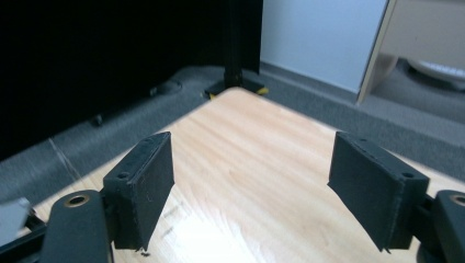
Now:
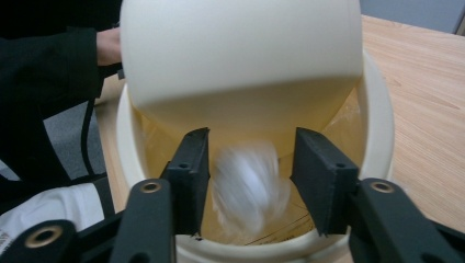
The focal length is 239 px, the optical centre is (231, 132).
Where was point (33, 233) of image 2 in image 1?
on the gripper
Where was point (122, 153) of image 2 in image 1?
out of view
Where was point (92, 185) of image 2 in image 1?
out of view
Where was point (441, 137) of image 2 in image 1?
out of view
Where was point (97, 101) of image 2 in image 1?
out of view
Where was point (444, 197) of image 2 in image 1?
out of view
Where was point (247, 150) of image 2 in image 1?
out of view
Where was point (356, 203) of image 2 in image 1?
on the gripper
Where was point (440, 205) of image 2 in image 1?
out of view
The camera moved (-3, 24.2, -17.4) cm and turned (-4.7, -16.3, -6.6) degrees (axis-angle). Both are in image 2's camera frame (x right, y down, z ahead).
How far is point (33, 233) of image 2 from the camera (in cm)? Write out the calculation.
Match in image 1: it moves with the camera, so can't triangulate
Depth ~ 5.3 cm
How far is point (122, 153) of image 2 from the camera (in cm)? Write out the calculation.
Match in image 1: out of view, so can't triangulate
Depth ~ 10.3 cm
